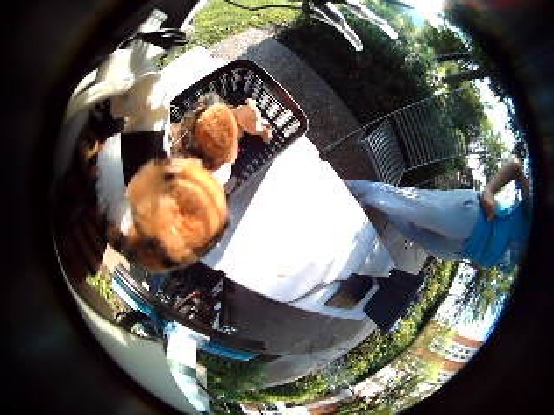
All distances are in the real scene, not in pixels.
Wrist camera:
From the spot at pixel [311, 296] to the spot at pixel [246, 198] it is 0.59 metres.
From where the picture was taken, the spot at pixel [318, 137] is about 0.95 metres away.
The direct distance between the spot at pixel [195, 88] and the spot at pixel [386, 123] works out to 1.13 metres.
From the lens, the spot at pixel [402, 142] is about 0.87 metres away.
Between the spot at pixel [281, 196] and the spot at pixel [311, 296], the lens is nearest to the spot at pixel [281, 196].
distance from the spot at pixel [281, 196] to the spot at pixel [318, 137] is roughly 0.79 metres
